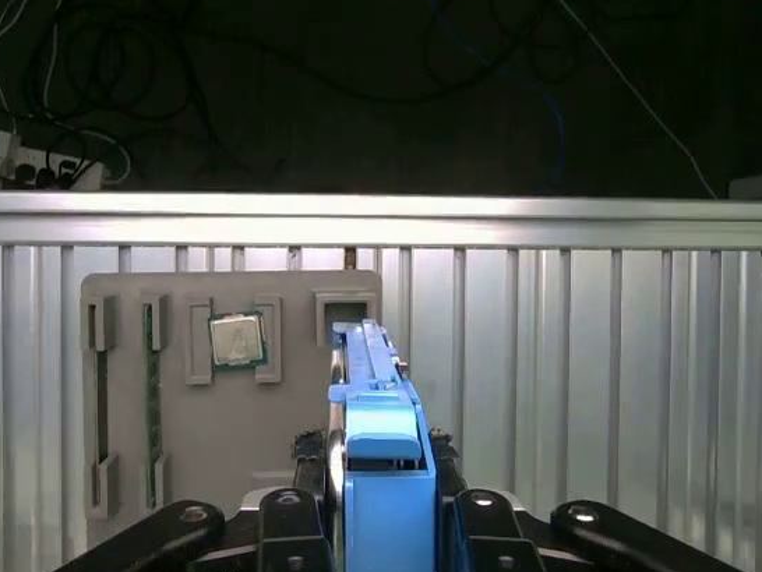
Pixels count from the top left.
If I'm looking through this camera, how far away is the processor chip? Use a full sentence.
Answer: The processor chip lies at roughly 37.2 cm from the camera.
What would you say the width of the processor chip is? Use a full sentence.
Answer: Side to side, the width of the processor chip is about 3.5 cm.
